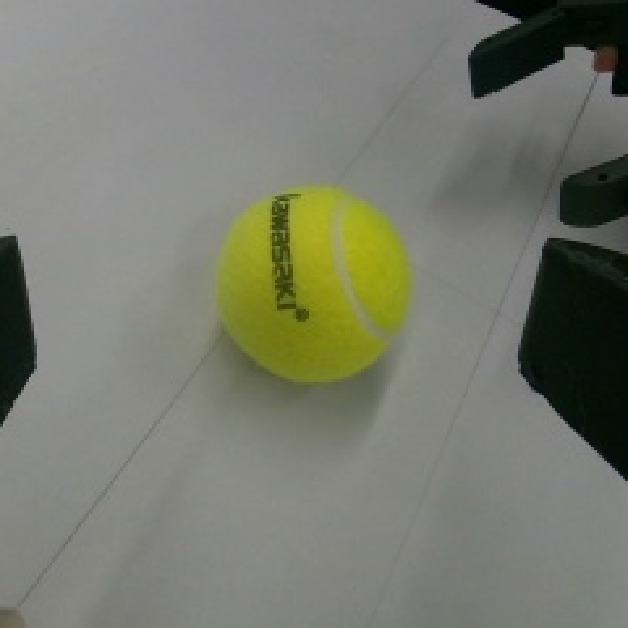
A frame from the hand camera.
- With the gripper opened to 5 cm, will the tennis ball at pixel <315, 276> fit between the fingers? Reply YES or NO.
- NO
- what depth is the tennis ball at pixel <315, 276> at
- Roughly 16.6 cm.
